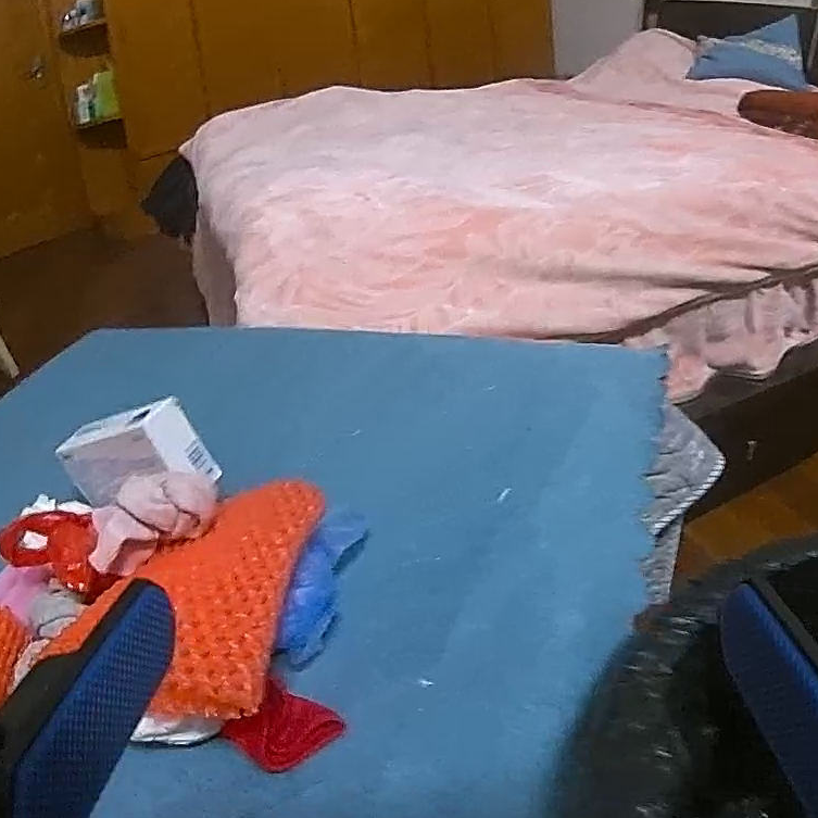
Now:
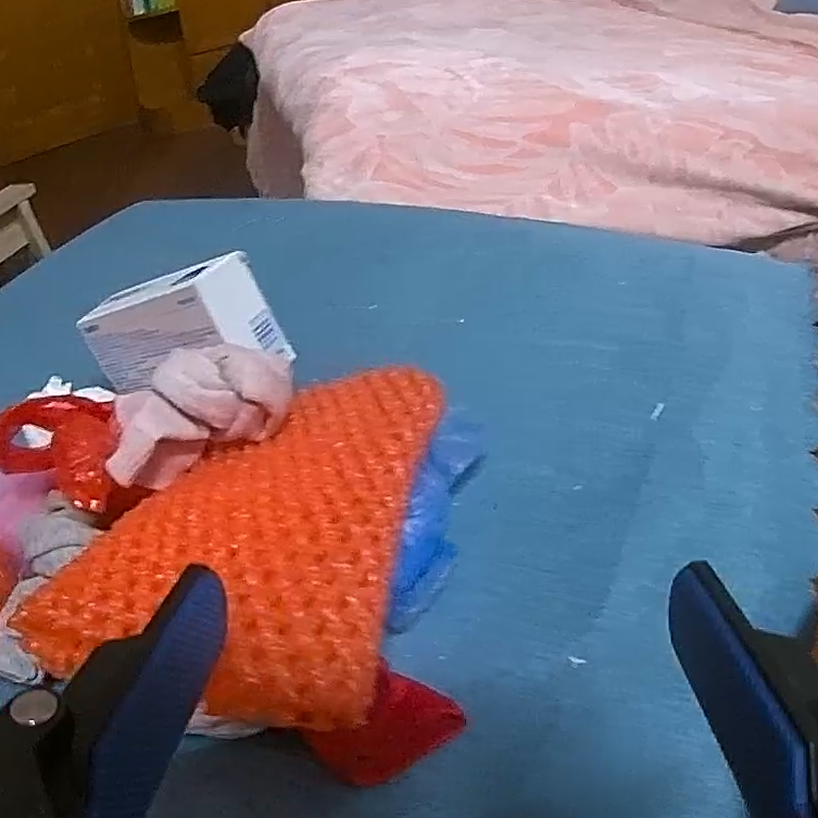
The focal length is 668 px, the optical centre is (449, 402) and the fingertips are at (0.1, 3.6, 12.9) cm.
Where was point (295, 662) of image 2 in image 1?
[212, 673]
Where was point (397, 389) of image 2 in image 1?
[287, 497]
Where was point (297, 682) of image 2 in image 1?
[213, 685]
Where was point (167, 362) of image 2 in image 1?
[127, 483]
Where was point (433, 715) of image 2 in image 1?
[321, 721]
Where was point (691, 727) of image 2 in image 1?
[509, 726]
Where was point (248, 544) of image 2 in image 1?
[183, 605]
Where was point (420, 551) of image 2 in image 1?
[311, 610]
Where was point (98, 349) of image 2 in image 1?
[74, 472]
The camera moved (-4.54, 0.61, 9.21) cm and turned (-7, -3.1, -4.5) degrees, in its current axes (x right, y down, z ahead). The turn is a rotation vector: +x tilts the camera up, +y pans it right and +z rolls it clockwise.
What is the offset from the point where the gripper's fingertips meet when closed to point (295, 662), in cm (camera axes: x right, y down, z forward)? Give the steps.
Same point in image 1: (212, 673)
Lens distortion: too large to triangulate
Depth by eye ≈ 13.7 cm
Right of the camera ≈ -3.4 cm
Down from the camera ≈ 5.7 cm
Offset = (right, down, depth) − fingertips = (-3.4, 5.7, 13.7) − (0.1, 3.6, 12.9) = (-3.5, 2.1, 0.8) cm
Would closing now pinch that exact spot? no
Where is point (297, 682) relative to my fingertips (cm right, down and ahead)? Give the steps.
Same point in image 1: (213, 685)
Lens distortion: too large to triangulate
Depth by eye ≈ 13.3 cm
Right of the camera ≈ -3.3 cm
Down from the camera ≈ 6.1 cm
Offset = (right, down, depth) − fingertips = (-3.3, 6.1, 13.3) − (0.1, 3.6, 12.9) = (-3.4, 2.5, 0.4) cm
Would closing now pinch that exact spot? no
